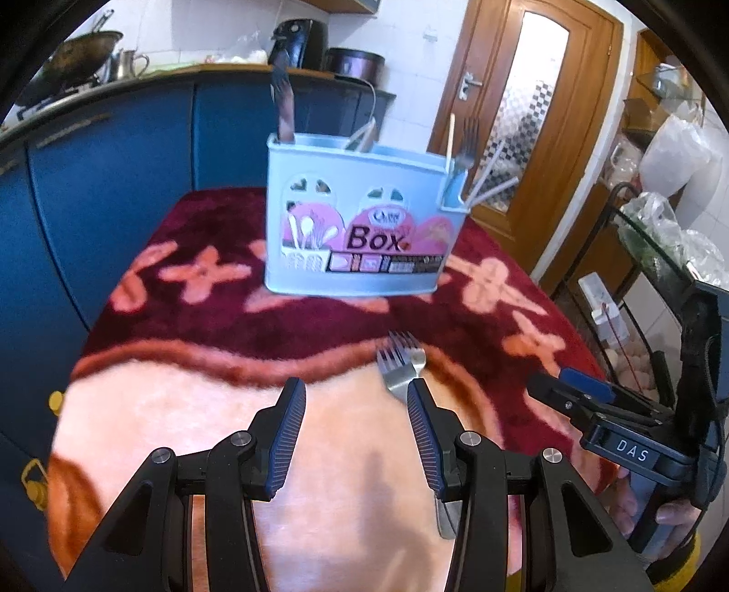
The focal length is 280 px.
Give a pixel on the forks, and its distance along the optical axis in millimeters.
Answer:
[401, 364], 212 millimeters

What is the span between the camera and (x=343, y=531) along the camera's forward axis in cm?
12.3

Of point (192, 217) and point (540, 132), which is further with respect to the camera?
point (540, 132)

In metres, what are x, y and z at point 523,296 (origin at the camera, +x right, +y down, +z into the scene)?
(0.230, -0.022, 0.346)

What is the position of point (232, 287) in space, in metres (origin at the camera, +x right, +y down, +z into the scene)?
(-0.124, -0.024, 0.256)

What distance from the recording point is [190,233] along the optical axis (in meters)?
0.311

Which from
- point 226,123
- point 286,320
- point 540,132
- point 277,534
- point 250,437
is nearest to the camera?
point 250,437

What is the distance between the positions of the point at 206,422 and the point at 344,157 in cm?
20.6

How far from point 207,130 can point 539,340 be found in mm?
751

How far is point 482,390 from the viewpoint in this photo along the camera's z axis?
0.214 metres

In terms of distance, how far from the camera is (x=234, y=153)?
0.606 meters

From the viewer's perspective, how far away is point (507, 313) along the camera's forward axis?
0.993 feet

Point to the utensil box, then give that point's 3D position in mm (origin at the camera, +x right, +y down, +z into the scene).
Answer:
(359, 227), at (1, -70, 227)

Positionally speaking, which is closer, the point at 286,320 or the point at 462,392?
the point at 462,392

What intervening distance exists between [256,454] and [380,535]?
10.9cm

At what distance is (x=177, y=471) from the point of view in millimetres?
61

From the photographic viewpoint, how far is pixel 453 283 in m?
0.329

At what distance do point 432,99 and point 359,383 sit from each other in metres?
1.592

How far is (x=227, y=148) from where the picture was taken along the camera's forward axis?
1.891 feet
